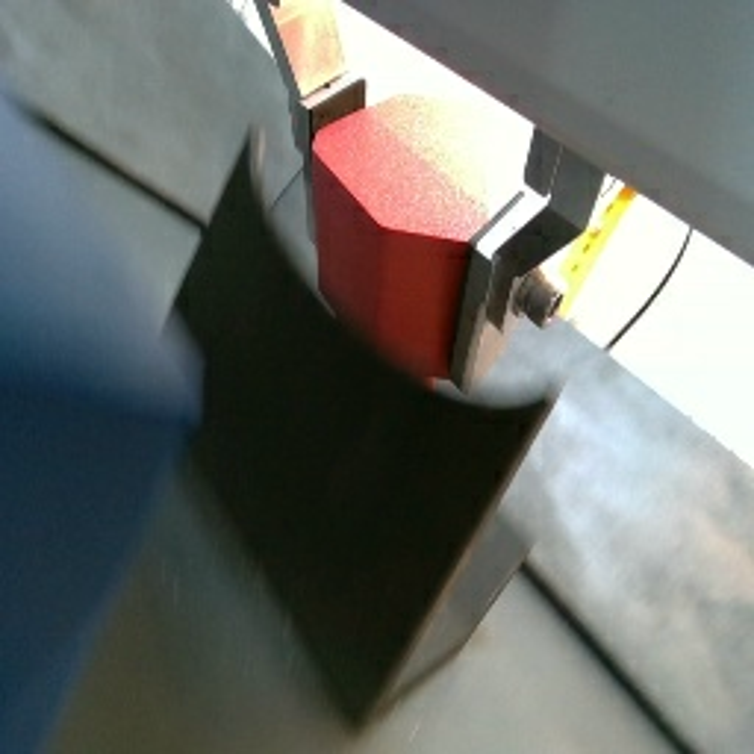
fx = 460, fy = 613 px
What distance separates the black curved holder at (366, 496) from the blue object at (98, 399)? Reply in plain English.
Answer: roughly 86 mm
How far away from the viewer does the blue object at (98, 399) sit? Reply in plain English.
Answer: About 139 mm from the camera.
